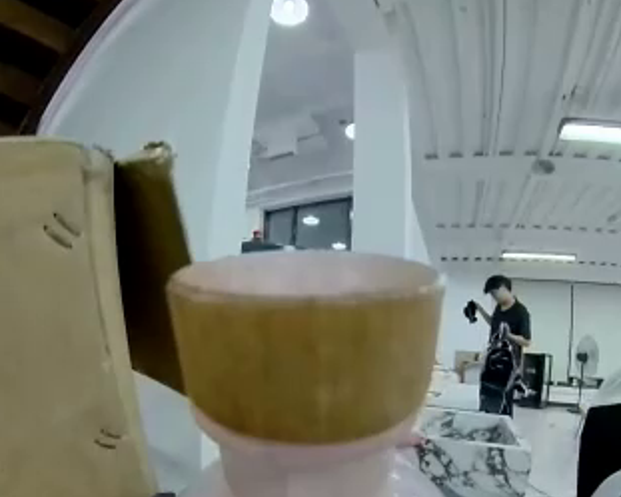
Find the depth of pixel (448, 250). [centimetres] 551.2
How far is pixel (512, 184) located from pixel (546, 430) (centimetres)? 325.8
What's the camera's distance to pixel (220, 186) (centimetres)? 62.9
Is pixel (40, 422) more than 5cm from where the picture was taken? Yes.
